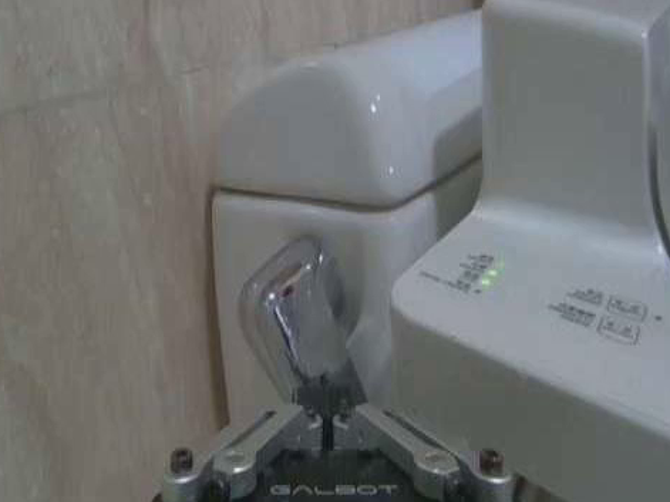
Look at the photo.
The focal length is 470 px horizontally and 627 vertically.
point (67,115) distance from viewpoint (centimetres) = 27.4
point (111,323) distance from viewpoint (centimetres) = 29.9
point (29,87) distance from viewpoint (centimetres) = 25.8
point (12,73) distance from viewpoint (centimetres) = 25.1
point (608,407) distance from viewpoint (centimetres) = 15.3
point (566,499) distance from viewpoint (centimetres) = 16.6
